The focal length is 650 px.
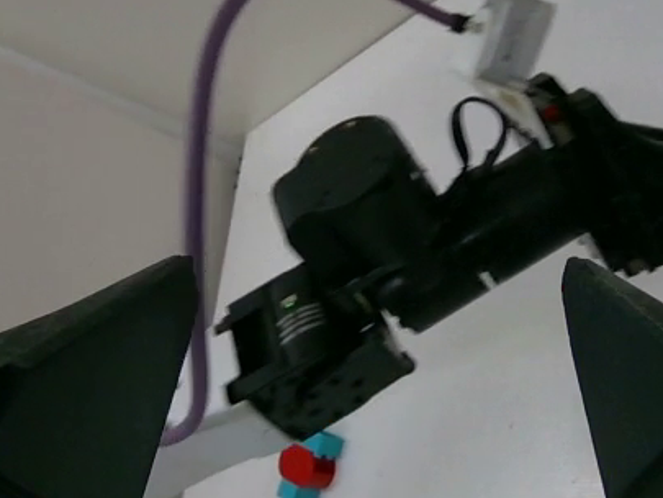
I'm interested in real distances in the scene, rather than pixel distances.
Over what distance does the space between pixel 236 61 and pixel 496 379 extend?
686mm

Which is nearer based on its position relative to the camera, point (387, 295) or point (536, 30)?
point (536, 30)

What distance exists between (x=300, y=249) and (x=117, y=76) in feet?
3.002

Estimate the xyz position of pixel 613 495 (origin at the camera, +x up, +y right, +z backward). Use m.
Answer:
(-0.044, 0.050, -0.113)

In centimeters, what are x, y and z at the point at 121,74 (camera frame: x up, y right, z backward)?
(29.0, -34.6, -108.3)

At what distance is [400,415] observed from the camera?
664 millimetres

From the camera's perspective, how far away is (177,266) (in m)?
0.144

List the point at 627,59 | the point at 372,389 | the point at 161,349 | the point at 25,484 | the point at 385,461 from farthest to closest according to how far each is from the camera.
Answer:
the point at 385,461 > the point at 627,59 > the point at 372,389 > the point at 161,349 > the point at 25,484

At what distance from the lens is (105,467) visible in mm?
114

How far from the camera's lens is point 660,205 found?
305 mm

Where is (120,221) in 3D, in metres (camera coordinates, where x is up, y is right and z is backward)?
(0.046, -0.336, -1.070)

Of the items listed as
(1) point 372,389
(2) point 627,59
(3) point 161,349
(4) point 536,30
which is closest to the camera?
(3) point 161,349

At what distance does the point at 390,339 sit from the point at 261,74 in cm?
81.8

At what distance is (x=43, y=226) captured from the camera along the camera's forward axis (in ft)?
3.259

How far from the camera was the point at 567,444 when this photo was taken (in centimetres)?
50.8

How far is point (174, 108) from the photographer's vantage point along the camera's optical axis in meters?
1.161

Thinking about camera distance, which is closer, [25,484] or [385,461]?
[25,484]

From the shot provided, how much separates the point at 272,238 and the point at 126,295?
0.869m

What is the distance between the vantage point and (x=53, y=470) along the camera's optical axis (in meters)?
0.098

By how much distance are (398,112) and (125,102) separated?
538mm

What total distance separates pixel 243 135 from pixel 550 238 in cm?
97.6

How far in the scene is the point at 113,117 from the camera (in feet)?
3.660

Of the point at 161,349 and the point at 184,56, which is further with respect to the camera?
the point at 184,56
